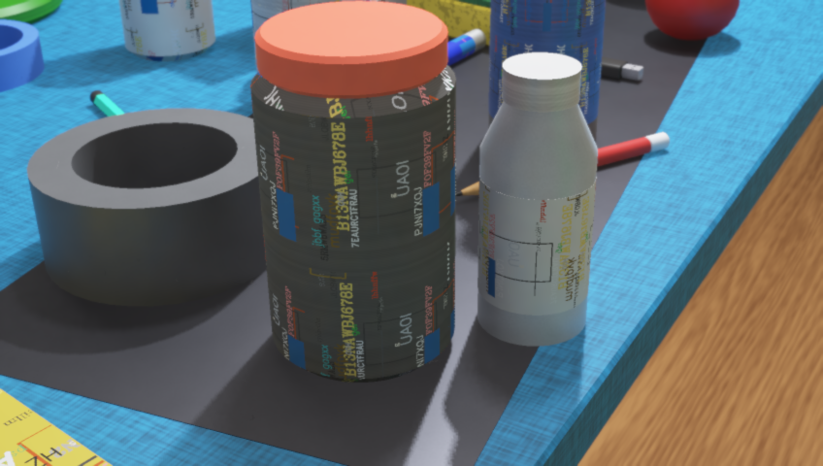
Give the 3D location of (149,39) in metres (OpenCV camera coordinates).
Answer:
(-0.181, -0.134, 0.765)

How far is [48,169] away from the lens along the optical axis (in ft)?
1.64

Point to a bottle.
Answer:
[536, 205]

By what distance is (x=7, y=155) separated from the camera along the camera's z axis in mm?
636

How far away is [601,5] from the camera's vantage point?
1.959 feet

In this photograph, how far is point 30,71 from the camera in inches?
29.28

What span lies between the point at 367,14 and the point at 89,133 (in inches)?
7.49

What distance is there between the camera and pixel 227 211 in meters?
0.48

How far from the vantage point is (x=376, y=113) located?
37.6cm

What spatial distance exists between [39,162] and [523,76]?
234 mm

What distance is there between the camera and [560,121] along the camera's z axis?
1.370 feet

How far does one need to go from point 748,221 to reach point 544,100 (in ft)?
5.63

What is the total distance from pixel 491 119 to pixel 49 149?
24.7 cm

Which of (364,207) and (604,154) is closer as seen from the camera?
(364,207)

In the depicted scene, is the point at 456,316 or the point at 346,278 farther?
the point at 456,316

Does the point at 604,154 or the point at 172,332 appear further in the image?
the point at 604,154

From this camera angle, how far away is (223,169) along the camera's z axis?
498 mm

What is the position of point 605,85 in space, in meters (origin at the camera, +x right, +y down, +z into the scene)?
(0.126, -0.096, 0.721)
